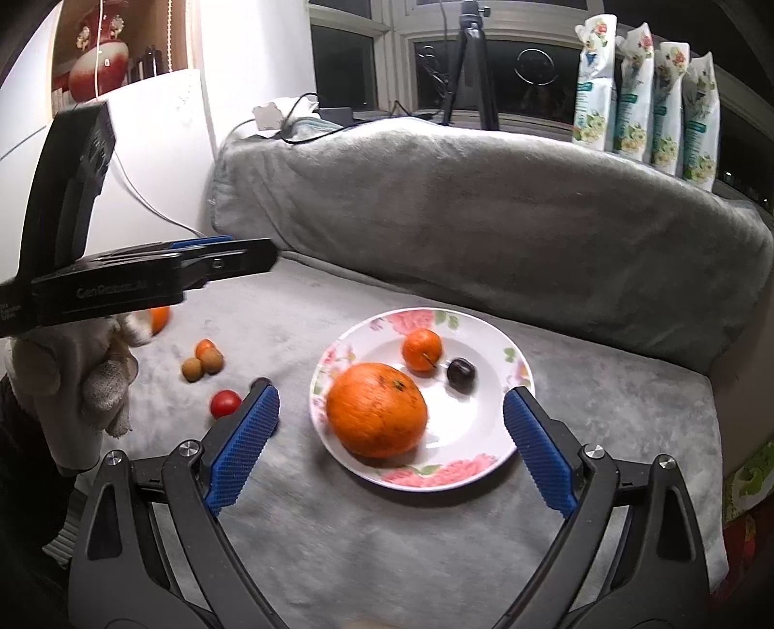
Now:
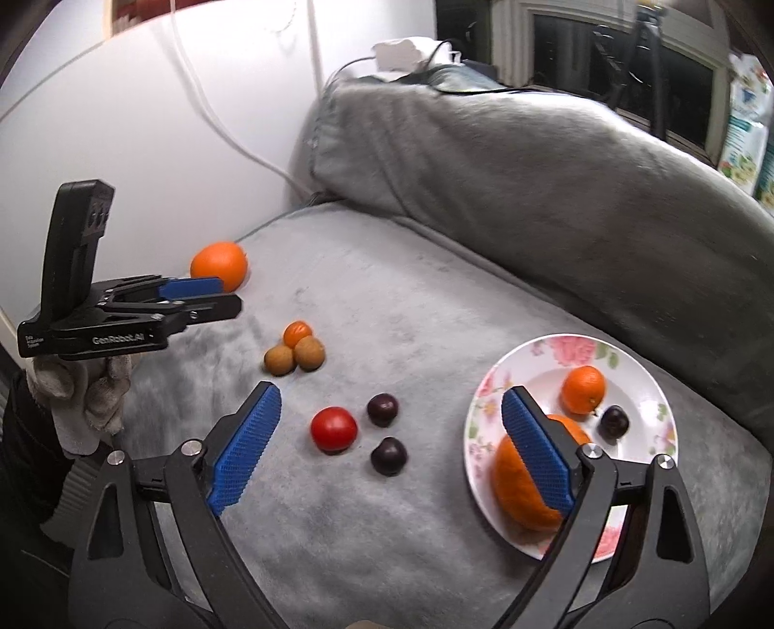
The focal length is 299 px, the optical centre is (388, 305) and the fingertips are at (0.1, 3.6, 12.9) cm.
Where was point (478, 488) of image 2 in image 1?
[322, 430]
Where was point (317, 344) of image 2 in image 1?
[216, 352]
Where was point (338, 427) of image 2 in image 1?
[226, 402]
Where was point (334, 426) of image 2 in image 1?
[224, 404]
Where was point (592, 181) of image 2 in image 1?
[404, 182]
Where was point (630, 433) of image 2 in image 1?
[481, 379]
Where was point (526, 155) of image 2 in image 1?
[352, 177]
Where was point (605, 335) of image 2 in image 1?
[458, 307]
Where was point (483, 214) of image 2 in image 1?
[336, 234]
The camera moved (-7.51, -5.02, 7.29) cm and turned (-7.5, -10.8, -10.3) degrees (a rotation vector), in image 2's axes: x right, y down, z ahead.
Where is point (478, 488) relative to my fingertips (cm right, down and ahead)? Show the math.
Match in image 1: (322, 430)
Lens distortion: too large to triangulate
Depth by eye ≈ 14.3 cm
Right of the camera ≈ 5.2 cm
Down from the camera ≈ 10.6 cm
Offset = (right, down, depth) - fingertips = (5.2, 10.6, 14.3) - (0.1, 3.6, 12.9) = (5.1, 7.0, 1.4) cm
If I closed now, would that point be between the fingertips? no
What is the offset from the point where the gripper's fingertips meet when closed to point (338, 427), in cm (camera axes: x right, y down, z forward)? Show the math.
Match in image 1: (226, 402)
Lens distortion: significant, but it mostly cancels in the depth
With the camera's turn undone = (226, 402) rotated by (7.5, 10.8, 10.3) degrees = (286, 332)
Disparity in y = 332 - 427 = -95 px
Pixels from centre = 332 - 305 = 27 px
Depth = (focal length × move down - pixels from centre × move ahead) / disparity = (299 × (-5.02) - 27 × 7.29) / (-95) = (-1500.98 - 196.83) / (-95) = -1697.81 / (-95) = 17.9 cm
Right of the camera ≈ -3.2 cm
Down from the camera ≈ 7.8 cm
Offset = (right, down, depth) - fingertips = (-3.2, 7.8, 17.9) - (0.1, 3.6, 12.9) = (-3.3, 4.2, 5.0) cm
If I closed now, would that point be between the fingertips? no
